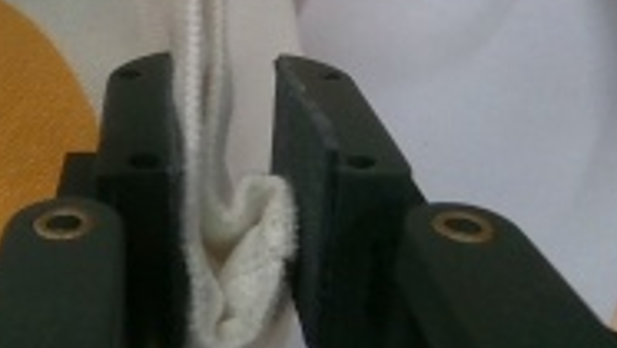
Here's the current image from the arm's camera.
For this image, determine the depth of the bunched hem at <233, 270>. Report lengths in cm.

It's about 9.3 cm away.

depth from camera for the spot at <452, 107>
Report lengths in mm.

I'd estimate 179 mm.

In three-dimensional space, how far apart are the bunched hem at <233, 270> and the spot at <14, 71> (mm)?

The distance is about 49 mm.

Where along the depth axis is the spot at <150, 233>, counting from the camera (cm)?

8.1 cm from the camera.

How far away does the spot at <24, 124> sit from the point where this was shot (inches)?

Somewhere near 4.1 in.

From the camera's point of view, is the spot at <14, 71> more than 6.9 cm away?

yes

